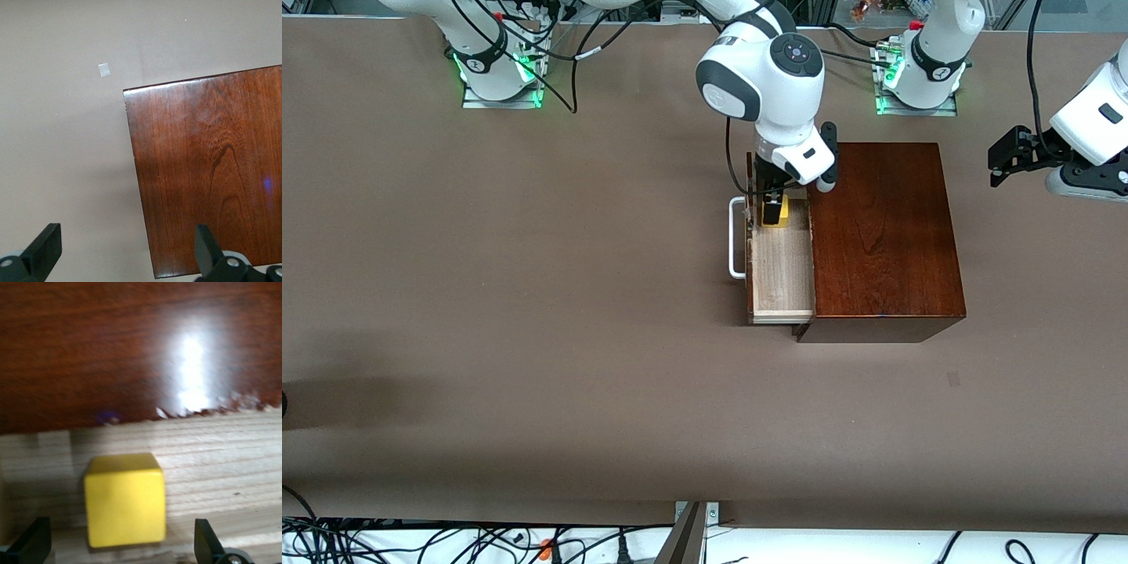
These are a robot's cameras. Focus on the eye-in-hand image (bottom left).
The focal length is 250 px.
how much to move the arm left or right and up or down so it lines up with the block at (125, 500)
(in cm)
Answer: 0.0 centimetres right, 1.7 centimetres up
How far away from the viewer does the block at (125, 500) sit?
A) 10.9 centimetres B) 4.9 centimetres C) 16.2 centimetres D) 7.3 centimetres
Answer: C
